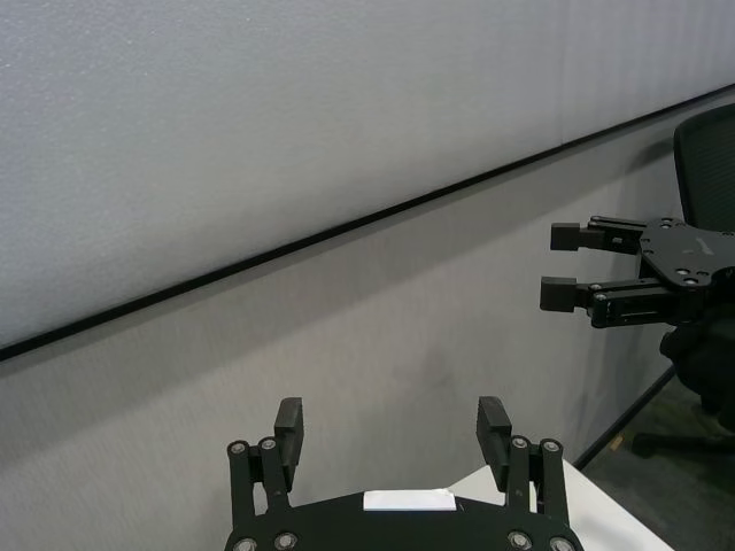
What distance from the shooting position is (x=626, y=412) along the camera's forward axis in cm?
145.9

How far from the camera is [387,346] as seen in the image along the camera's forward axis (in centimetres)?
70.1

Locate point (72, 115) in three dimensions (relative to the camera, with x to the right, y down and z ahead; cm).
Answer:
(-24.6, -14.0, 38.0)

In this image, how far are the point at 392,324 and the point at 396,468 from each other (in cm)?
29.5

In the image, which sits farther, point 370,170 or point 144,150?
point 370,170

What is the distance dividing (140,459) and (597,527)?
59.7 centimetres

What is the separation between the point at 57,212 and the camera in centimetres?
39.4

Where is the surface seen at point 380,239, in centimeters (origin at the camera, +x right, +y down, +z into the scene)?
(2.6, -5.7, 63.1)

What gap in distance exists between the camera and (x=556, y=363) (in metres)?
1.025

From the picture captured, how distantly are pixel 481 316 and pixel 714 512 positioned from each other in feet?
3.945

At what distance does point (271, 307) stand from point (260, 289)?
0.029 metres

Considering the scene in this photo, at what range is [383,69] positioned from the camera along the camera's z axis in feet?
1.757

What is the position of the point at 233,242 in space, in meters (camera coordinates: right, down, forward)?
(-0.141, -0.041, 0.494)

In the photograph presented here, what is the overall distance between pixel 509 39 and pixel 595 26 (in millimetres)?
206

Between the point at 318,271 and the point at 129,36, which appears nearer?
the point at 129,36

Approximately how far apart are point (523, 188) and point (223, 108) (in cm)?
52.7

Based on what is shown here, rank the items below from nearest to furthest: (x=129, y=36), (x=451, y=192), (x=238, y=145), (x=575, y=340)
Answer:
(x=129, y=36), (x=238, y=145), (x=451, y=192), (x=575, y=340)

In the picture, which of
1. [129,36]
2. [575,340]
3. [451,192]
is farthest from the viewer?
[575,340]

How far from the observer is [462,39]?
0.584 m

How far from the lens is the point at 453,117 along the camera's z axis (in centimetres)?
61.8

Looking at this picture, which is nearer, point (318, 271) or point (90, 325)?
point (90, 325)

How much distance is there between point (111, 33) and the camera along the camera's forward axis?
0.378m

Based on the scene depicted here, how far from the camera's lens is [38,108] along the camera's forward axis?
1.199 feet
